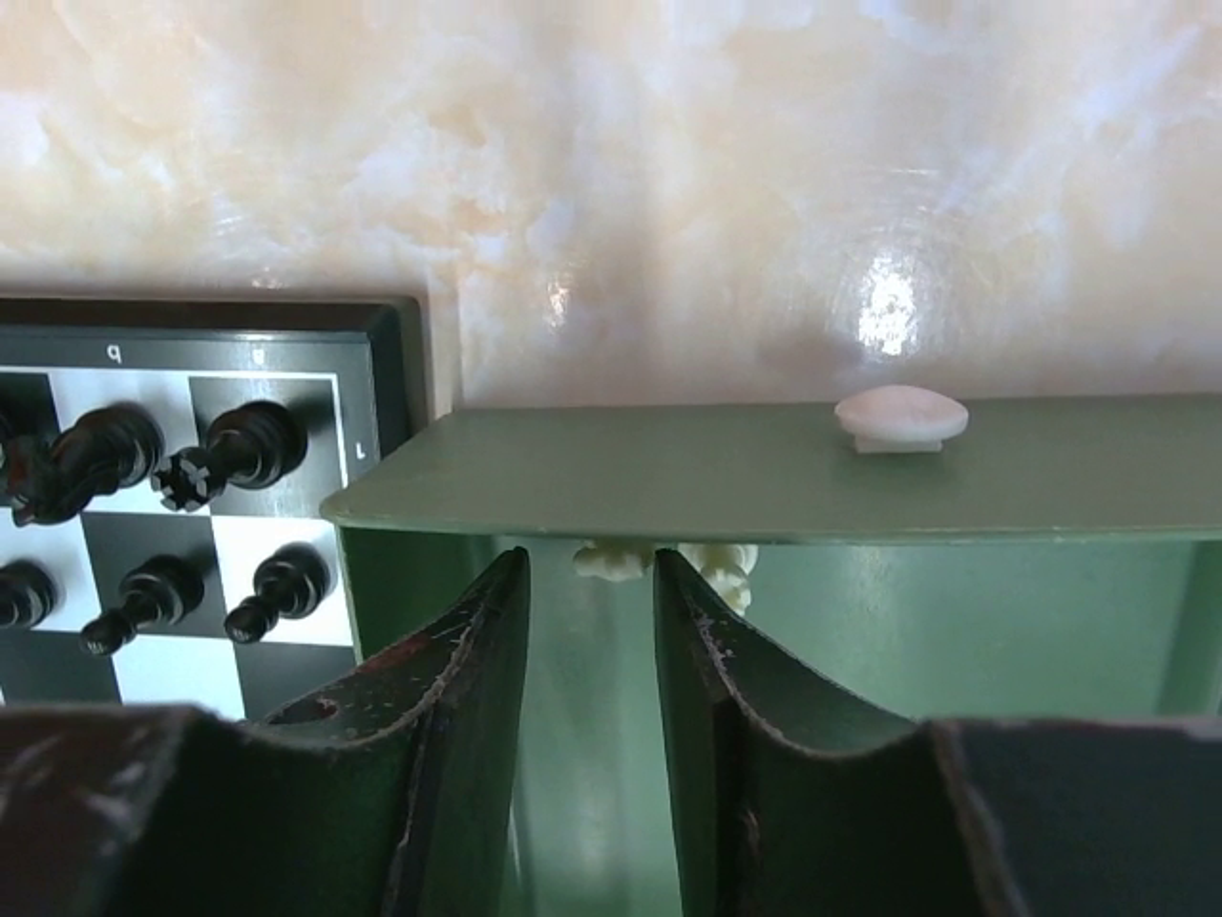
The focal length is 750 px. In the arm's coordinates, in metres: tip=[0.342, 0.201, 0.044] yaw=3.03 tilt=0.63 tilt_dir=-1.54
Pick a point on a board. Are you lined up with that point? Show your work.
Board: at (184, 362)
Where the gripper would land if lowered vertically: (592, 566)
Offset right in the image ≈ -0.087 m
Offset up in the image ≈ 0.038 m
Image right, in the arm's axes = (cos(yaw), sin(yaw)) = (cos(3.03), sin(3.03)) = (-0.994, 0.111)
Image up, in the arm's axes = (-sin(yaw), cos(yaw)) = (-0.111, -0.994)
Move = offset right * image right + offset up * image up = -0.087 * (-0.994, 0.111) + 0.038 * (-0.111, -0.994) = (0.082, -0.047) m
Goal = tip + move = (0.342, 0.201) + (0.082, -0.047) = (0.424, 0.154) m
Length of the move = sqrt(0.082^2 + (-0.047)^2) = 0.095 m
Lined up (within 0.02 m)? 0.095 >= 0.02, so no
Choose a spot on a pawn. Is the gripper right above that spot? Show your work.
Pawn: at (291, 581)
Where the gripper would land if lowered vertically: (592, 566)
Offset right in the image ≈ -0.066 m
Offset up in the image ≈ -0.009 m
Image right, in the arm's axes = (cos(yaw), sin(yaw)) = (cos(3.03), sin(3.03)) = (-0.994, 0.111)
Image up, in the arm's axes = (-sin(yaw), cos(yaw)) = (-0.111, -0.994)
Move = offset right * image right + offset up * image up = -0.066 * (-0.994, 0.111) + (-0.009) * (-0.111, -0.994) = (0.067, 0.002) m
Goal = tip + move = (0.342, 0.201) + (0.067, 0.002) = (0.409, 0.203) m
Length of the move = sqrt(0.067^2 + 0.002^2) = 0.067 m
Lined up (within 0.02 m)? 0.067 >= 0.02, so no
